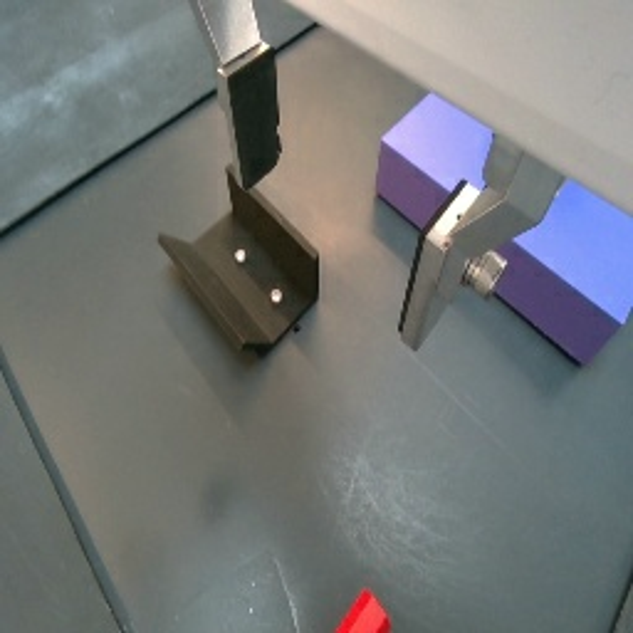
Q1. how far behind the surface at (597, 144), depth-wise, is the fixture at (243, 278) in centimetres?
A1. around 30.5cm

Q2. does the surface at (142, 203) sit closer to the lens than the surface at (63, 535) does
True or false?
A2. false

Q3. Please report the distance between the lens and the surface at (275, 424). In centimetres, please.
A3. around 30.8cm

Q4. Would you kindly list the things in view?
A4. Gripper fingers, black angled bracket, blue-purple block, red object, dark grey surface

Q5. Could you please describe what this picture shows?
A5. Two gripper fingers hover over a scuffed dark grey surface holding a black angled bracket with two screws, a blue-purple block and part of a red object at the bottom edge.

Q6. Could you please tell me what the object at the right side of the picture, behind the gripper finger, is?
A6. It is a long rectangular block in a blue-purple colour.

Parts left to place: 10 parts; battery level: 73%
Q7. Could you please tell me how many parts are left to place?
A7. 10 parts

